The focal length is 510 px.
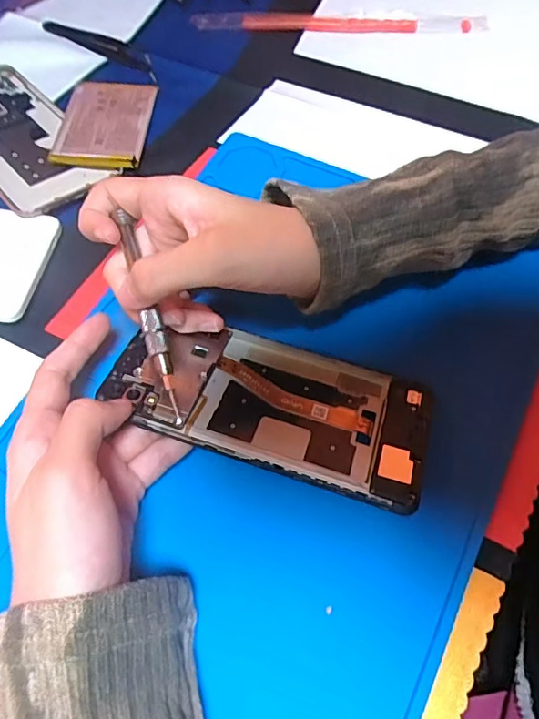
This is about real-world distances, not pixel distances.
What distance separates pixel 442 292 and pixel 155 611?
21.4 cm

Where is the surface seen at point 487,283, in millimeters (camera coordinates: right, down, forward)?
(123, -43, 289)

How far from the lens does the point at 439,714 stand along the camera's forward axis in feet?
0.670

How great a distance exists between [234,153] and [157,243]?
12.7 cm

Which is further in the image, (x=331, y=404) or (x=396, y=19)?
(x=396, y=19)

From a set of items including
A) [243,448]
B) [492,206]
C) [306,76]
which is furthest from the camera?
[306,76]

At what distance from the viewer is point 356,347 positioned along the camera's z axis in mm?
271

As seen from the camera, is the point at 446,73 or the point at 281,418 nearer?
the point at 281,418

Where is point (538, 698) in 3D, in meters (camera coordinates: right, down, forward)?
(0.172, 0.217, 0.328)

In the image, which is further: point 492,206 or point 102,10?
point 102,10

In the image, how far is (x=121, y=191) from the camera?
238 millimetres

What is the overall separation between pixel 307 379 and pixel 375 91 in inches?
9.60

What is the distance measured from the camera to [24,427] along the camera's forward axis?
20.5 centimetres

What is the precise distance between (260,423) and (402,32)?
337 mm

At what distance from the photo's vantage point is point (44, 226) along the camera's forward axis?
1.022 ft

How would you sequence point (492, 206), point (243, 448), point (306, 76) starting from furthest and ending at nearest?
point (306, 76)
point (492, 206)
point (243, 448)

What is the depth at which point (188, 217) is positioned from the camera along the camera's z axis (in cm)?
22.3

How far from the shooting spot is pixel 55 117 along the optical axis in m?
0.360

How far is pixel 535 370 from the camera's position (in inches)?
10.29

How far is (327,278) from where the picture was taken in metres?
0.227

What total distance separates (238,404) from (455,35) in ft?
1.138

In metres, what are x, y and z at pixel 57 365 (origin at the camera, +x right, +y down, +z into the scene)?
(-0.096, 0.003, 0.234)

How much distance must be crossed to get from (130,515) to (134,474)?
0.018m
